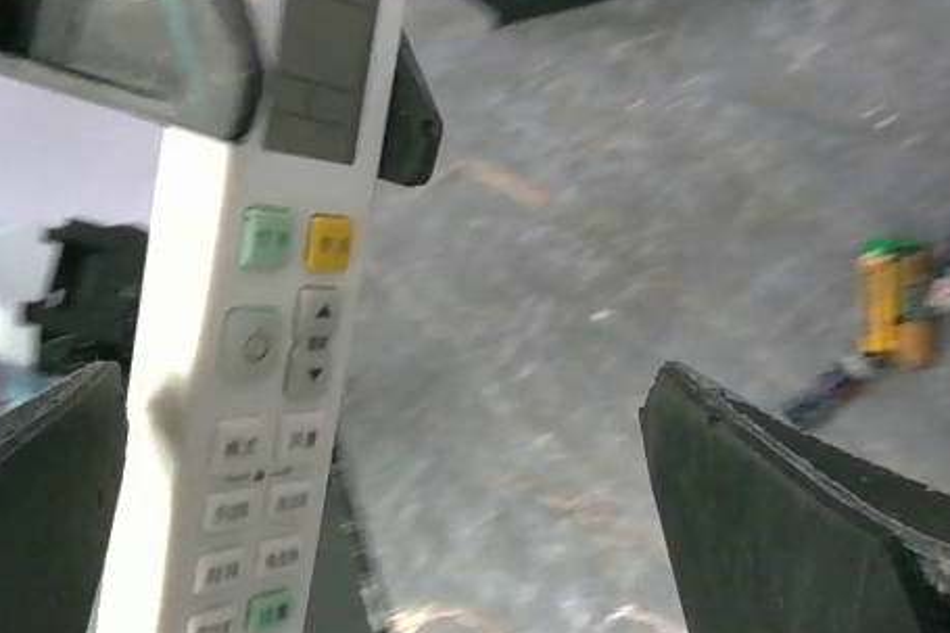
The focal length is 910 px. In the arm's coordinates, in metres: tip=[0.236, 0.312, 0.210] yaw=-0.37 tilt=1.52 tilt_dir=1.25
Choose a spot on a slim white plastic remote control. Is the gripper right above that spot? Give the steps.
Slim white plastic remote control: pixel (259, 201)
Spot straight below the gripper: (854, 615)
Gap right in the image: about 0.001 m
Gap up in the image: about 0.021 m
Image right, in the arm's axes = (cos(yaw), sin(yaw)) = (cos(-0.37), sin(-0.37)) = (0.932, -0.362)
Image up, in the arm's axes = (-sin(yaw), cos(yaw)) = (0.362, 0.932)
Move = gap right * image right + gap up * image up = 0.001 * (0.932, -0.362) + 0.021 * (0.362, 0.932) = (0.009, 0.019) m
Goal = tip + move = (0.236, 0.312) + (0.009, 0.019) = (0.245, 0.331) m
Distance to move = sqrt(0.009^2 + 0.019^2) = 0.021 m
Lined up (within 0.02 m)? 0.021 >= 0.02, so no
